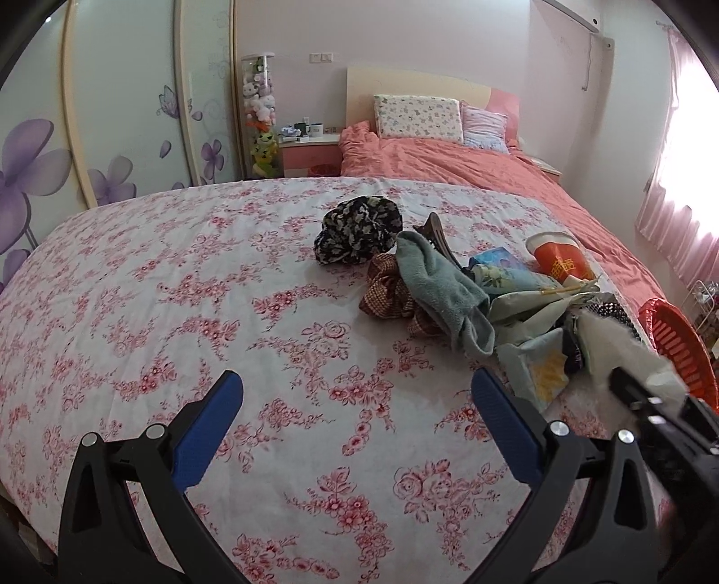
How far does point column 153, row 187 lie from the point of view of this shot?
about 96.0cm

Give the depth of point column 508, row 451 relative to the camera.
about 7.4cm

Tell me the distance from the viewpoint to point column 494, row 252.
about 26.0cm

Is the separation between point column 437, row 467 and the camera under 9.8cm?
nope

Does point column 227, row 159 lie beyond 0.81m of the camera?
yep

